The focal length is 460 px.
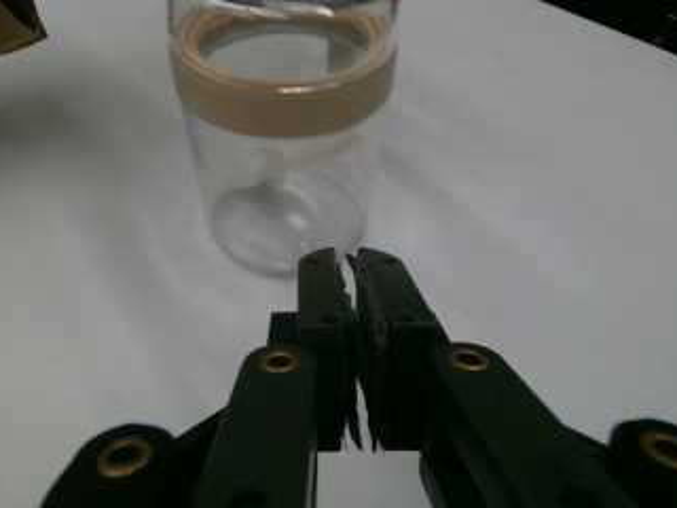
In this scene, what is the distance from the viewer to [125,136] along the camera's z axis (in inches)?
10.23

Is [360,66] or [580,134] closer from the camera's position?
[360,66]

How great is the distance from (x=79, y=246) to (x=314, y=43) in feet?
0.461

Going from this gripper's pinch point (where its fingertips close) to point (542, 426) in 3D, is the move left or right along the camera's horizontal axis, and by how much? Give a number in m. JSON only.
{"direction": "right", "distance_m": 0.022}

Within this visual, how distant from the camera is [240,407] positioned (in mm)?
56

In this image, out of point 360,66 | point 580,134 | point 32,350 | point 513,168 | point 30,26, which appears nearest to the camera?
point 360,66

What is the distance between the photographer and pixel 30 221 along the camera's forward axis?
0.215 m

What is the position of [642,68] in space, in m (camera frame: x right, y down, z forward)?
(0.222, -0.136, 0.350)

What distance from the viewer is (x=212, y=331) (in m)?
0.187

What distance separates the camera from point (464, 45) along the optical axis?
35.5cm

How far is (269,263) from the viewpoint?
20.2 centimetres

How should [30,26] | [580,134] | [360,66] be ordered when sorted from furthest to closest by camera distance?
[580,134] → [30,26] → [360,66]

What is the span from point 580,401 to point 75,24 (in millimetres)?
405

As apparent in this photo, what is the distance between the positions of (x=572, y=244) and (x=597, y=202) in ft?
0.130

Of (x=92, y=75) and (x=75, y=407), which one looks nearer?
(x=75, y=407)

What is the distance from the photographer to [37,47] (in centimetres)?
31.2

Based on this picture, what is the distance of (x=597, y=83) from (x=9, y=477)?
0.397m

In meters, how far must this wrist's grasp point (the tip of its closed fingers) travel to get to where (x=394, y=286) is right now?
0.029

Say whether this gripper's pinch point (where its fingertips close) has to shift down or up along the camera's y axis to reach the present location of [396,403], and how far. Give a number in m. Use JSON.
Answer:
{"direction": "down", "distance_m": 0.017}

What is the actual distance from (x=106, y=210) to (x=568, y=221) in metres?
0.235

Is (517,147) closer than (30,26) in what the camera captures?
No

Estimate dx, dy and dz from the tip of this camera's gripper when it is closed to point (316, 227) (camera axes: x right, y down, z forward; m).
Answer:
(-0.011, -0.017, 0.078)

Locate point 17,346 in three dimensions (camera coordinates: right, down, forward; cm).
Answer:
(-12.8, 3.7, 17.5)

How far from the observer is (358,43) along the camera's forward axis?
6.59 inches

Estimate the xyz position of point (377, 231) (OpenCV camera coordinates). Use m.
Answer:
(0.019, -0.011, 0.229)

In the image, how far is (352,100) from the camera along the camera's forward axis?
14.4 centimetres

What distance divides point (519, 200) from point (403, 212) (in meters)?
0.065
